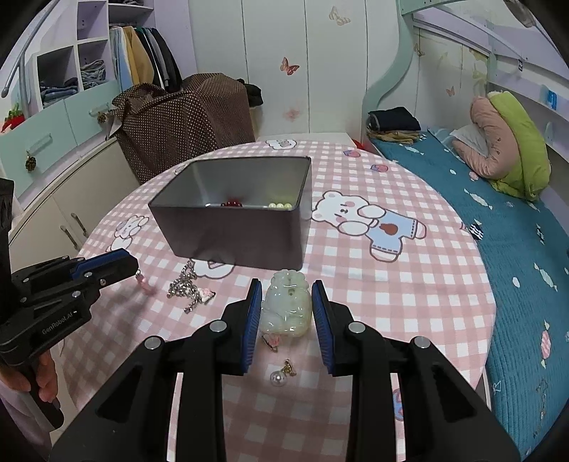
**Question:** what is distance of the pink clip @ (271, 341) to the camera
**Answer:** 145 mm from the camera.

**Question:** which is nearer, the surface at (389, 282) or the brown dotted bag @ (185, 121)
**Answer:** Going with the surface at (389, 282).

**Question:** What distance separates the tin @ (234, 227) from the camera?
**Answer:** The depth is 169 mm.

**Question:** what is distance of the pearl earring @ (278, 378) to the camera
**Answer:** The pearl earring @ (278, 378) sits about 124 mm away.

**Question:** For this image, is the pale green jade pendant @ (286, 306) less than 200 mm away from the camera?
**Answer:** Yes.

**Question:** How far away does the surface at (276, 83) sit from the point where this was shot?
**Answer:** It's roughly 1204 mm from the lens.

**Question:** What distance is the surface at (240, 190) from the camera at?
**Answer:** The depth is 257 mm.

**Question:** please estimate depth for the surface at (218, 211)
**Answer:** About 161 mm from the camera.

